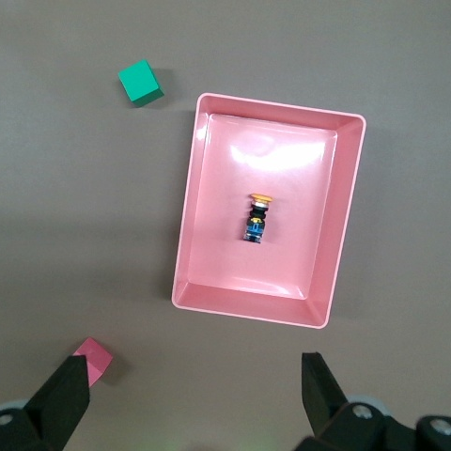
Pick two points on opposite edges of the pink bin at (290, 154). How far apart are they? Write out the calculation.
Real size ≈ 32.5 cm
Edge pixels: (252, 317), (282, 104)
Size in the image = √((282 − 252)² + (317 − 104)²) = 215 px
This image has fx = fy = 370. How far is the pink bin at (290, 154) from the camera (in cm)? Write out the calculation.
Distance from the camera = focal length × real size ÷ size in the image = 370 × 32.5 ÷ 215 = 55.9 cm
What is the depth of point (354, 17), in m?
0.58
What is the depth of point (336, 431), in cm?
9.6
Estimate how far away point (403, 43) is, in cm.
57.9
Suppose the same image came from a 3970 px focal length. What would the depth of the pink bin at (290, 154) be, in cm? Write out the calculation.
Distance from the camera = focal length × real size ÷ size in the image = 3970 × 32.5 ÷ 215 = 600.1 cm
